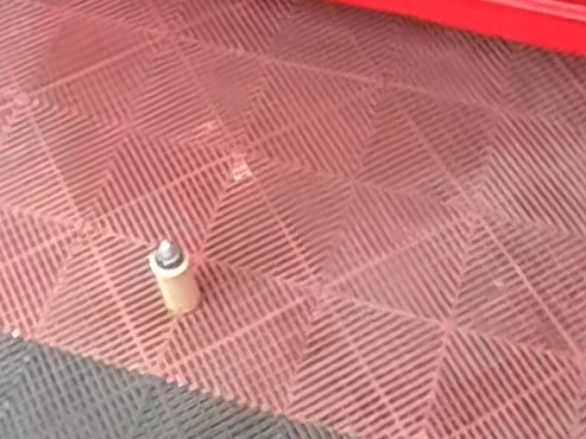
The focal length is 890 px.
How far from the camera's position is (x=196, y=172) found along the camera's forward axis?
58.00 inches

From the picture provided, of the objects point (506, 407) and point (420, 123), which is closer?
point (506, 407)

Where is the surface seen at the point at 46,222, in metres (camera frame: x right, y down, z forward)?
(-0.402, 0.005, 1.437)

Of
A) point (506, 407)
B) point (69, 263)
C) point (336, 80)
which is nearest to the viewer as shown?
point (506, 407)

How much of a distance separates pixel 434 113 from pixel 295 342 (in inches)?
18.84

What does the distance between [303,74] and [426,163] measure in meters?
0.272

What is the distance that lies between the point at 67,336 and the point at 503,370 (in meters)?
0.654

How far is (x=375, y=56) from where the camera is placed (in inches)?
61.77

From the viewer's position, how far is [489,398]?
1279 millimetres

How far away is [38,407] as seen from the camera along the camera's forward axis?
1.306 meters

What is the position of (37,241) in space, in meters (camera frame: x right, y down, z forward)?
(-0.414, 0.036, 1.427)

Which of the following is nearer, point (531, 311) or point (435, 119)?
point (531, 311)

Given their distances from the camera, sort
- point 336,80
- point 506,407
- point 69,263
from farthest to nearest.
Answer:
point 336,80 > point 69,263 > point 506,407

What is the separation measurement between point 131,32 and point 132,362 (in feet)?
2.041

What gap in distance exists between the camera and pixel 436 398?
1.286 meters

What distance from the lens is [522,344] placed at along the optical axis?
1323 mm

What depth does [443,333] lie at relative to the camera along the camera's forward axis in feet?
4.359

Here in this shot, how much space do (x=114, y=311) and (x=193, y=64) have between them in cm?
48.0

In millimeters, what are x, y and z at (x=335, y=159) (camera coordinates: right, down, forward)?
(72, -101, 1490)

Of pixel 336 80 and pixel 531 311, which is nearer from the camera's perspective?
pixel 531 311

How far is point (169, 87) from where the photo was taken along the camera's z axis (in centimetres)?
156.0

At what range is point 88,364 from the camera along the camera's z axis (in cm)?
132.6

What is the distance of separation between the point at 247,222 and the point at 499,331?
0.425 m
